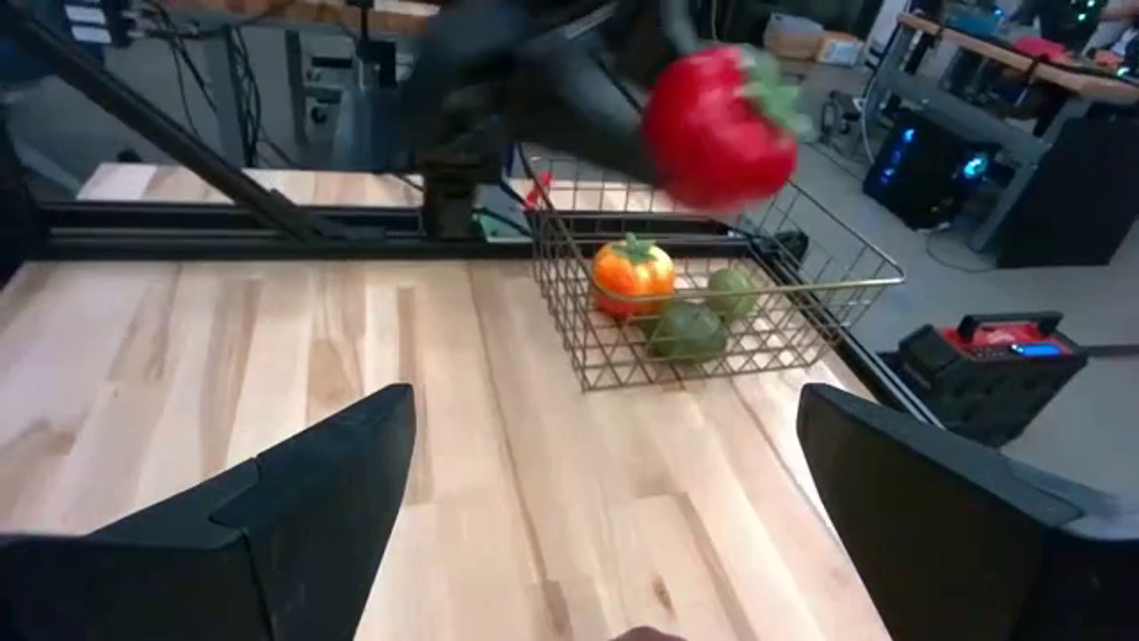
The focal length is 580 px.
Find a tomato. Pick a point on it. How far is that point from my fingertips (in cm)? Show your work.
Where the fingertips would meet: at (624, 416), depth ~ 10.9 cm
Tomato: at (634, 273), depth ~ 53.0 cm
Ahead = object depth - fingertip depth = 53.0 - 10.9 = 42.1 cm
Right of the fingertips ~ 5.0 cm
Down from the fingertips ~ -5.8 cm
Straight-line distance = sqrt(ahead**2 + right**2 + down**2) = sqrt(42.1**2 + 5.0**2 + (-5.8)**2) = 42.8 cm
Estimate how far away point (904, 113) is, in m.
3.065
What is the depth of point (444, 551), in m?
0.352
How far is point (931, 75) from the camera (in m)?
3.462
